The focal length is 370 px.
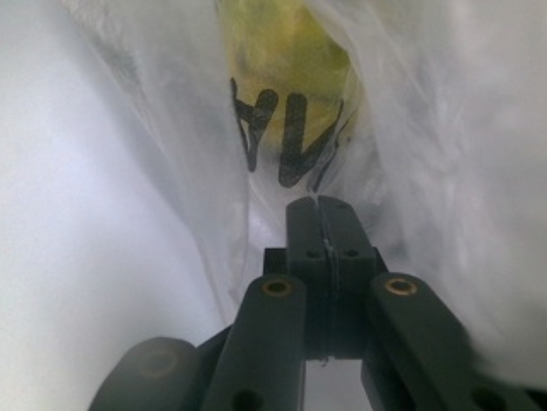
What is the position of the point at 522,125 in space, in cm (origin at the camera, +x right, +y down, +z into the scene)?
(10.6, -3.4, 15.5)

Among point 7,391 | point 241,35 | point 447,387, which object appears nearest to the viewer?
point 447,387

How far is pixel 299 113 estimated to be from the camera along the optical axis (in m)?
0.149

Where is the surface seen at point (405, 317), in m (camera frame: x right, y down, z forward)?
(0.022, 0.019, 0.062)

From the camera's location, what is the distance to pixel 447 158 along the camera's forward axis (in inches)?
6.19

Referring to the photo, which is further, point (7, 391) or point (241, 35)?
point (241, 35)

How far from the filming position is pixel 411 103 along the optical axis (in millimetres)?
159

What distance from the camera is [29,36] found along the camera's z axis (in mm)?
193

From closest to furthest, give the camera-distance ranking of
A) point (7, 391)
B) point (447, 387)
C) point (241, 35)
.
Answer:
point (447, 387)
point (7, 391)
point (241, 35)

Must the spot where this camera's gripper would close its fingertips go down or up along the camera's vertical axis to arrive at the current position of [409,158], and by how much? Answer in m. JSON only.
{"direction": "up", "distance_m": 0.026}

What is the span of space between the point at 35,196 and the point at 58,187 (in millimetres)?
10

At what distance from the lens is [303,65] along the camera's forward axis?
15.4 cm

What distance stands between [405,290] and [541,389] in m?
0.026

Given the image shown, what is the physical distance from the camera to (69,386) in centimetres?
12.3

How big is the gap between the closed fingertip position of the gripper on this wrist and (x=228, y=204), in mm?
40

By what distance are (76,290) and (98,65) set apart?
0.346ft

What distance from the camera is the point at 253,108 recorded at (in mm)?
152

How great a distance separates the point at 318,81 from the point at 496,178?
84 millimetres

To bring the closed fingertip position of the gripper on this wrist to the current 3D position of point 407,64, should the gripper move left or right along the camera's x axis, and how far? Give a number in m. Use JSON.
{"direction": "right", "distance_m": 0.048}

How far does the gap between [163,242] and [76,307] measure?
37 millimetres

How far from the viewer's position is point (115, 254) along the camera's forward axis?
0.137 metres

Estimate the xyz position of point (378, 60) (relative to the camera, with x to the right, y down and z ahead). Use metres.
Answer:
(0.046, -0.063, 0.160)

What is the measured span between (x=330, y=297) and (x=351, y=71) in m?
0.110

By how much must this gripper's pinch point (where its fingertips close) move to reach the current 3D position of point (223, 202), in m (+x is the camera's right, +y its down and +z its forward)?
(-0.030, -0.007, 0.027)

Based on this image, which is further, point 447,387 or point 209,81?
point 209,81

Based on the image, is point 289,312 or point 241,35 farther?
point 241,35

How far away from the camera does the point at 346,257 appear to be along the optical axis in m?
0.079
